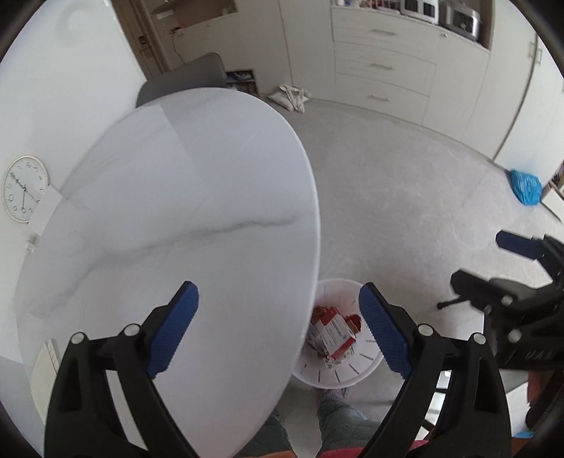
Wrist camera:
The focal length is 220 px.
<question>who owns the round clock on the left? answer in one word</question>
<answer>unknown</answer>
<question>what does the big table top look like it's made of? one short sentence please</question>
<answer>it looks like white marble with grey veins, or something made to look like it.</answer>
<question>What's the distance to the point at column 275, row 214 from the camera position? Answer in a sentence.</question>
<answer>I'd say 30.6 centimeters.</answer>
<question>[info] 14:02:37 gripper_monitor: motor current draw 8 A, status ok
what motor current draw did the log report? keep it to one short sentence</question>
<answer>the log reported a motor current draw of 8 A.</answer>
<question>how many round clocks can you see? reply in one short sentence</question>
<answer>there's one round clock.</answer>
